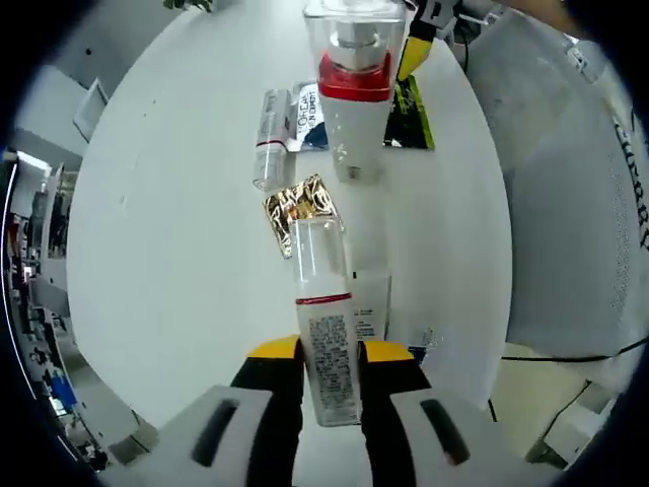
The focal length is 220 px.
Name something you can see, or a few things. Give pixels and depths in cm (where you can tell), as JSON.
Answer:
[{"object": "tall white pump bottle", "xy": [352, 101], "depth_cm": 8.7}, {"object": "flat white sachet", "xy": [371, 302], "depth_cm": 18.1}, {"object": "gold foil sachet", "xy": [297, 208], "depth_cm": 20.7}, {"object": "slim clear-capped bottle", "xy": [325, 325]}, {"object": "white tabletop", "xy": [162, 233], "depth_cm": 22.9}]

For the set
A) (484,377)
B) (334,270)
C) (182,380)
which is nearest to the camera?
(334,270)

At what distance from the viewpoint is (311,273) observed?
0.314 ft

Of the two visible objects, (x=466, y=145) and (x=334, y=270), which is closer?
(x=334, y=270)

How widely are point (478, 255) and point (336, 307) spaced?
6.93 inches

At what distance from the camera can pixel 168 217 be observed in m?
0.230

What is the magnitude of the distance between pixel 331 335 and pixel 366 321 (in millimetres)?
92

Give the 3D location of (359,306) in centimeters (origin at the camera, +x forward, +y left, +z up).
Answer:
(17.9, -2.6, -5.5)

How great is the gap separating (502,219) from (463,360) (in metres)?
0.162

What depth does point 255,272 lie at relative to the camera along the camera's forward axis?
20.8cm

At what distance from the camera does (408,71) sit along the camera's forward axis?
133 mm

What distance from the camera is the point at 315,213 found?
0.671 feet

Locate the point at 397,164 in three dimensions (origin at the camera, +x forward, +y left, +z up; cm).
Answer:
(20.1, -6.9, 8.0)

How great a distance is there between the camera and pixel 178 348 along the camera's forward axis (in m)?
0.212

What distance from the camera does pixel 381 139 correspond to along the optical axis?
0.129 m

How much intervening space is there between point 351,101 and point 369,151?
0.055m

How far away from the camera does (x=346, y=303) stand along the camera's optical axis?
96mm

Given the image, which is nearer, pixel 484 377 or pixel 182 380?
pixel 484 377
